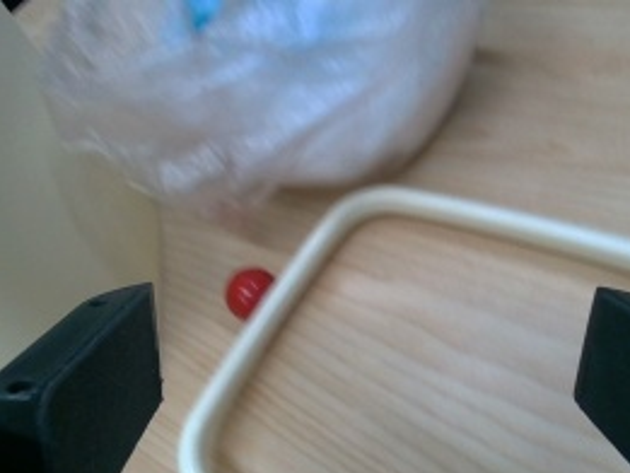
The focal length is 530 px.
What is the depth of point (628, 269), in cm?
20.3
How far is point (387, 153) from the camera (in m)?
0.23
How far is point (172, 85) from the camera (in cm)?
19.0
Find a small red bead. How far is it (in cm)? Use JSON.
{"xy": [249, 290], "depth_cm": 23.1}
